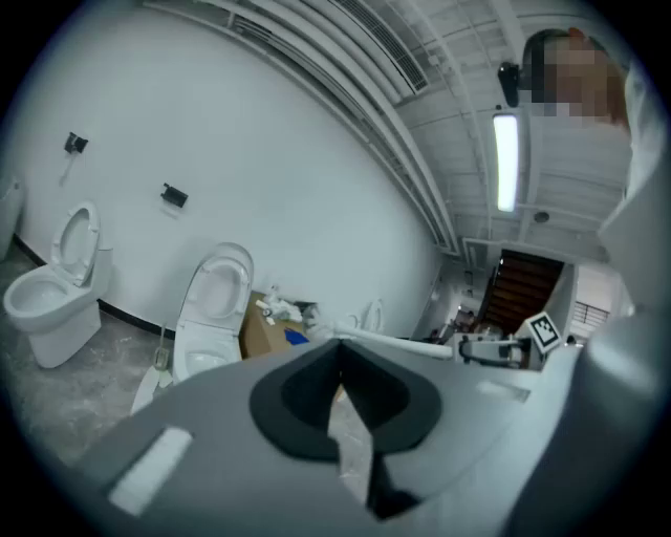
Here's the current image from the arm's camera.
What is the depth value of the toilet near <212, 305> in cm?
81.5 cm

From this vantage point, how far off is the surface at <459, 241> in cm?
302.5 cm

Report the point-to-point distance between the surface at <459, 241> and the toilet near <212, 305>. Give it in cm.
423.4 cm

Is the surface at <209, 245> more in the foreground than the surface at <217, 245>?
nope

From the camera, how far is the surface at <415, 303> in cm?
322.2 cm

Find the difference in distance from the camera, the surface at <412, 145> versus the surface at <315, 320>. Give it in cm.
100.8 cm

